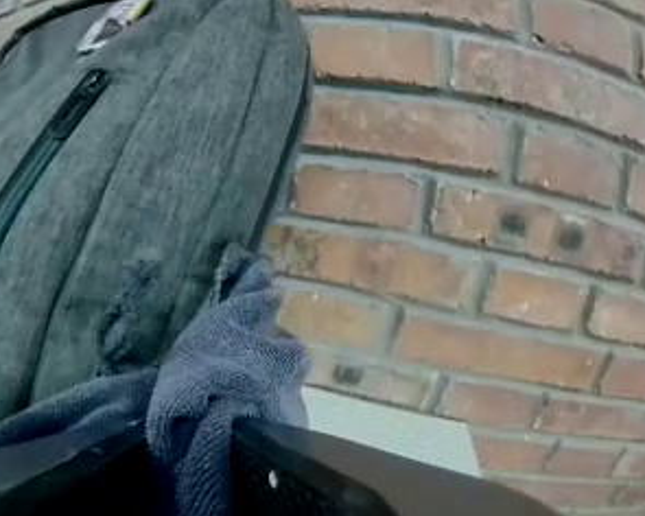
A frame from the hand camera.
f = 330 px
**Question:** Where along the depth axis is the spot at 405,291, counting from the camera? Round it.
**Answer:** roughly 31 cm

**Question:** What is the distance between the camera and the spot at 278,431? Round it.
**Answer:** roughly 9 cm

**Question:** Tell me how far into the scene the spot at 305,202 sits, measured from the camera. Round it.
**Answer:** roughly 29 cm

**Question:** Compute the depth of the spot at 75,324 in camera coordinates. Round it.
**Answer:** roughly 8 cm

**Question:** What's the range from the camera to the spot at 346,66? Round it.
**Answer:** roughly 26 cm

